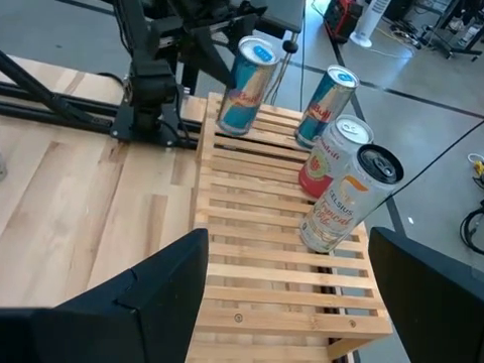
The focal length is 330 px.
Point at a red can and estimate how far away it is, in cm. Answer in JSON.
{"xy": [348, 134], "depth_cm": 41.9}
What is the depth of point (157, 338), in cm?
6.7
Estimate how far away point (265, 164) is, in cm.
51.2
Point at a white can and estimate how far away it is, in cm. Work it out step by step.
Pixel: (359, 191)
Opposite edges: (331, 185), (368, 214)
Size in the image = sqrt((368 - 331)^2 + (214 - 185)^2) = 47 px
True size ≈ 5.2 cm
Depth = focal length * true size / size in the image = 330 * 5.2 / 47 = 36.5 cm
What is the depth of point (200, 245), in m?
0.09
